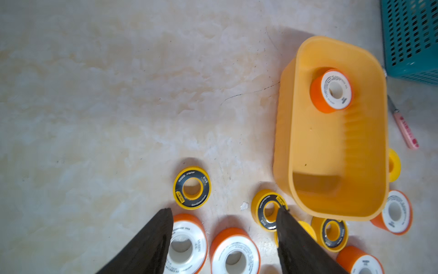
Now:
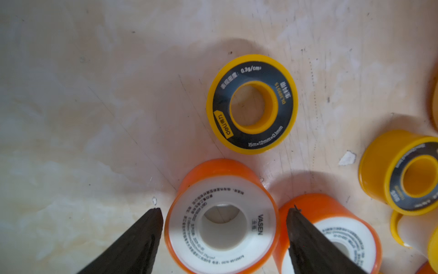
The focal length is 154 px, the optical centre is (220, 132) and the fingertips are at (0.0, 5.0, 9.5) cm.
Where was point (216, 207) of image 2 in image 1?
[179, 242]
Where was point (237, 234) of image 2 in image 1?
[188, 253]
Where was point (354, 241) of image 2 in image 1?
[246, 249]
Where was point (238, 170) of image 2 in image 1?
[187, 218]
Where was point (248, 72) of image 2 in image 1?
[189, 174]
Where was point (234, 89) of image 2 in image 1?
[184, 181]
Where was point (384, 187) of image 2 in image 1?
[257, 218]
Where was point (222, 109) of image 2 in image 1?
[179, 190]
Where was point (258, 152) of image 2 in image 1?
[196, 208]
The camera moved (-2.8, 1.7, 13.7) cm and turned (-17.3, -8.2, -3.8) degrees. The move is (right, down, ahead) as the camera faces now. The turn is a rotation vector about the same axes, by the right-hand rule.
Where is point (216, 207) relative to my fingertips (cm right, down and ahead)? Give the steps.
Match in image 1: (179, 242)
Lens distortion: small, but non-square pixels can throw off triangulation
Depth ≈ 11.5 cm
Right of the camera ≈ -0.3 cm
Down from the camera ≈ 5.3 cm
Offset = (right, down, depth) − fingertips = (-0.3, 5.3, 11.5) − (0.0, 5.0, 9.5) = (-0.3, 0.3, 2.0) cm
Would closing now pinch that exact spot? no
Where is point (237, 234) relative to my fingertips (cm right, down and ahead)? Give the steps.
Match in image 1: (188, 253)
Lens distortion: small, but non-square pixels can throw off triangulation
Depth ≈ 9.9 cm
Right of the camera ≈ 1.1 cm
Down from the camera ≈ 6.2 cm
Offset = (right, down, depth) − fingertips = (1.1, 6.2, 9.9) − (0.0, 5.0, 9.5) = (1.1, 1.2, 0.4) cm
Would closing now pinch that exact spot? maybe
